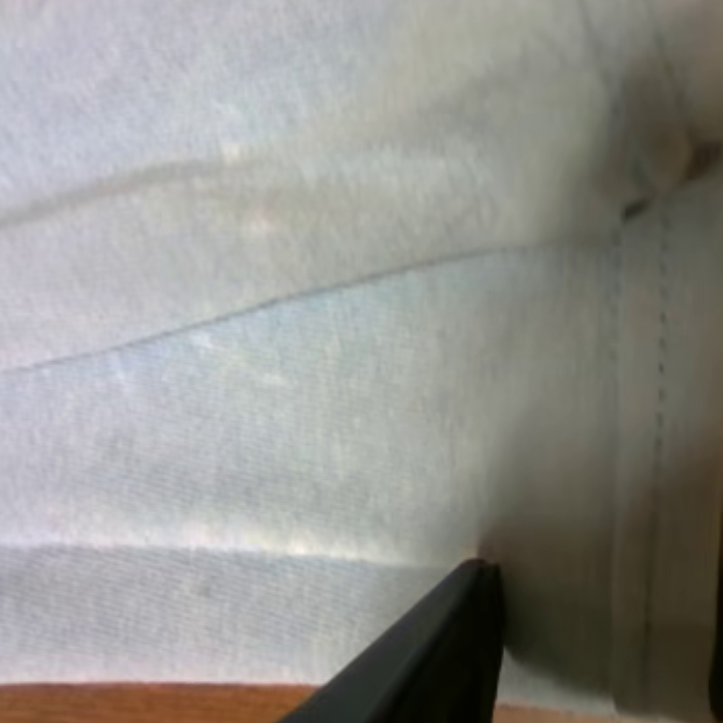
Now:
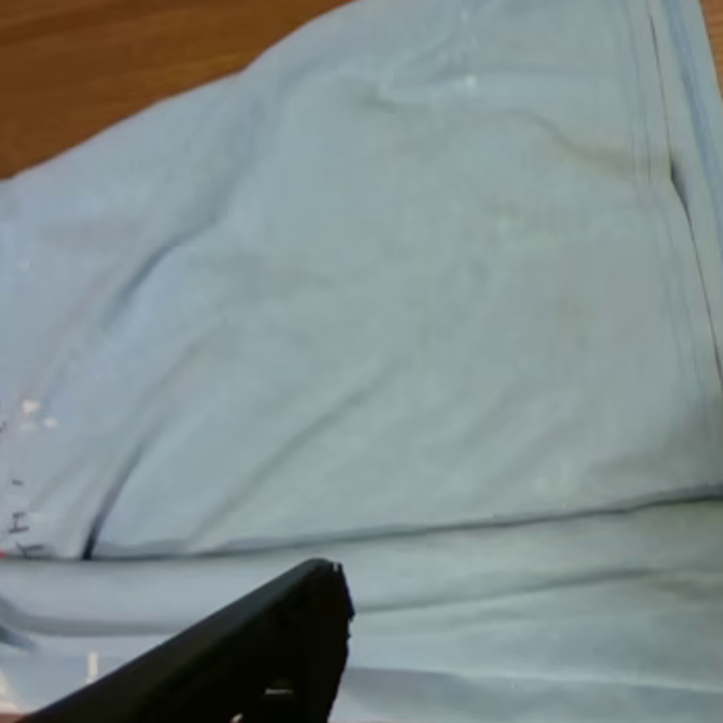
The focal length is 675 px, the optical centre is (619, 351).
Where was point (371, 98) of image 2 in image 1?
out of view
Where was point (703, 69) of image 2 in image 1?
out of view
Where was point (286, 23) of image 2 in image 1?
out of view
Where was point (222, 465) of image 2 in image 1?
out of view
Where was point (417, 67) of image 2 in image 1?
out of view
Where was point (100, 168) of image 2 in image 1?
out of view
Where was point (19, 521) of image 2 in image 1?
out of view
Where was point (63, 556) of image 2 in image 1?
out of view
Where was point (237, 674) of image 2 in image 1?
on the gripper
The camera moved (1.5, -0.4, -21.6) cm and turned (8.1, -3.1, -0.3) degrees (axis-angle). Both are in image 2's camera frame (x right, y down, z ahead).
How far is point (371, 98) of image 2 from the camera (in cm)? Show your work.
In image 1: out of view, so can't triangulate
Estimated depth ≈ 31.6 cm
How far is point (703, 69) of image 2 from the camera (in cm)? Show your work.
In image 1: out of view, so can't triangulate
Estimated depth ≈ 28.3 cm
